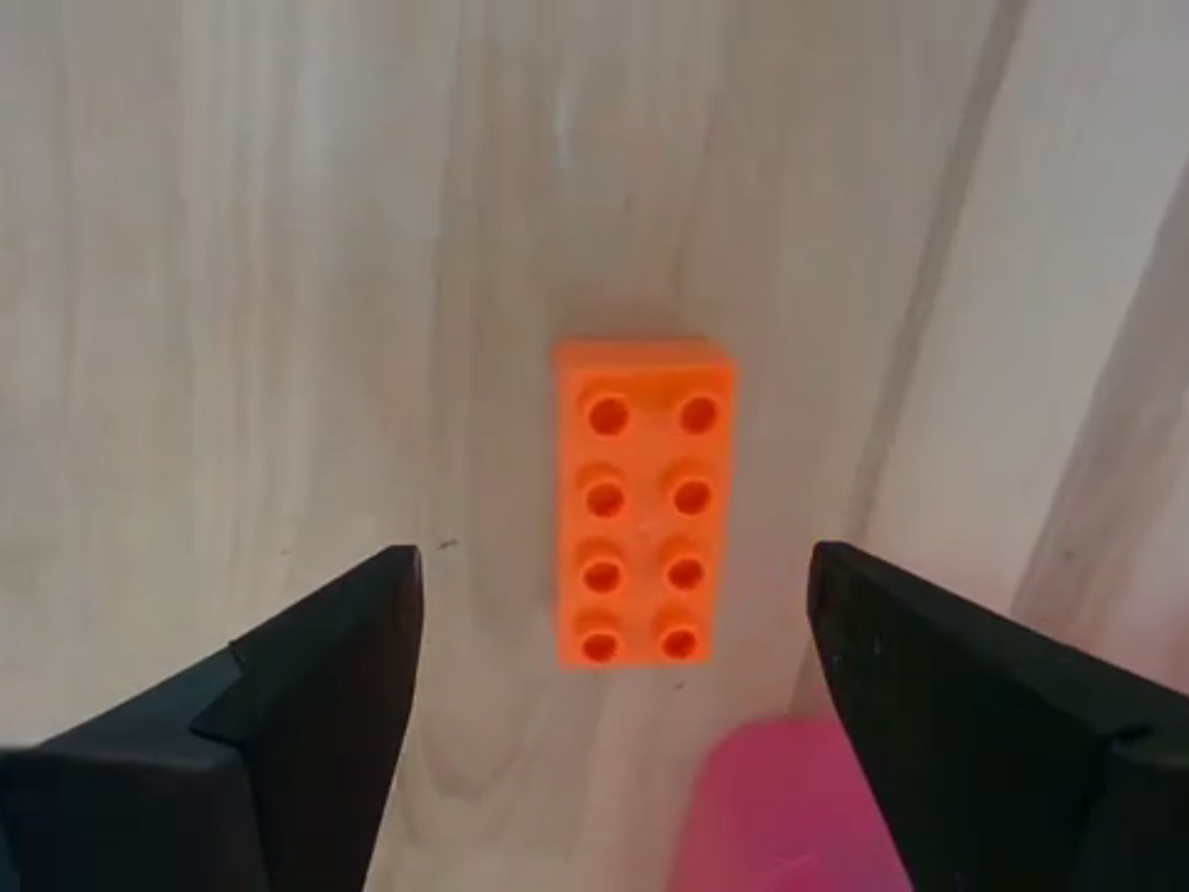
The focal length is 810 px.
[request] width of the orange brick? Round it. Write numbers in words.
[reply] Three centimetres
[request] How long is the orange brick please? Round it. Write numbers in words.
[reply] Six centimetres
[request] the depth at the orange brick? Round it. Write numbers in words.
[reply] Fifteen centimetres
